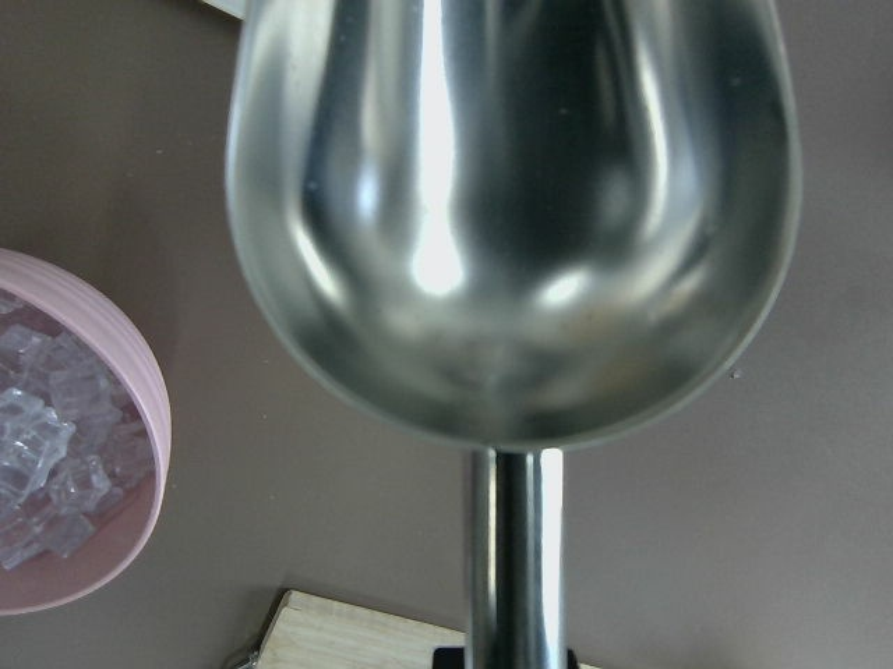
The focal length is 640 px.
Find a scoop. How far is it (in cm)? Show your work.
Pixel: (512, 215)
Opposite edges: (278, 333), (752, 333)
Apparent span = 752 - 278 = 474 px
Physical span ≈ 8.7 cm
Distance = focal length * physical span / apparent span = 640 * 8.7 / 474 = 11.7 cm
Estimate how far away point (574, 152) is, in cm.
12.7
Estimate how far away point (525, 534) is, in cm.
9.6
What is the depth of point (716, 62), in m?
0.127
